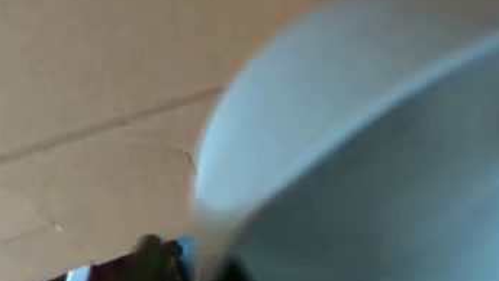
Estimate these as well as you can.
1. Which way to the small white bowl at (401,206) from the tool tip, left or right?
Right
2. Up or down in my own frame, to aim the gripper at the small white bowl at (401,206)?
Down
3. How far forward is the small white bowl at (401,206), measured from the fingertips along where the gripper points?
4 centimeters
